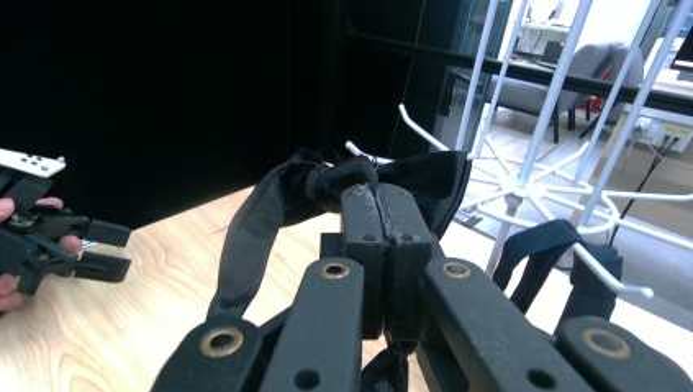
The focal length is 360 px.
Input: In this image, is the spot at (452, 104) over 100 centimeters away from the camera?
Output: yes
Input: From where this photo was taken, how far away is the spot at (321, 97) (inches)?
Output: about 59.0 inches
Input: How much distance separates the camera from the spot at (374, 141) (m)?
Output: about 1.492 meters
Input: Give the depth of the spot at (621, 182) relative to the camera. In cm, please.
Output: about 122.6 centimeters
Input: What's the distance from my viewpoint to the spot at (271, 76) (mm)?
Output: about 1299 millimeters
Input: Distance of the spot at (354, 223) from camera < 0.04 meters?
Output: no
